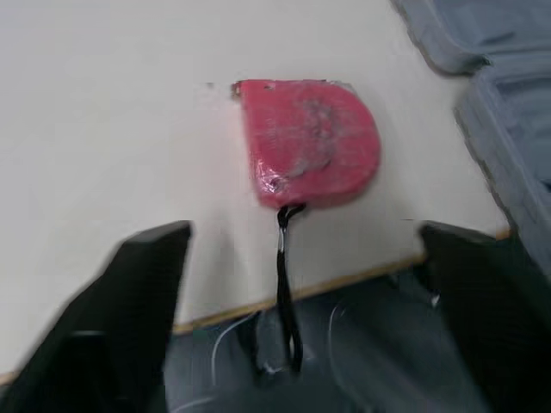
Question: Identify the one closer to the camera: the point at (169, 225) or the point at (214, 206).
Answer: Looking at the point at (169, 225) and the point at (214, 206), what sits nearer the lens is the point at (169, 225).

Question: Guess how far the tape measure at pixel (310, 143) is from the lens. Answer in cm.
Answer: From the lens, the tape measure at pixel (310, 143) is about 13.6 cm away.

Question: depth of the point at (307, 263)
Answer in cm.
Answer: The distance from the camera to the point at (307, 263) is 13.4 cm.

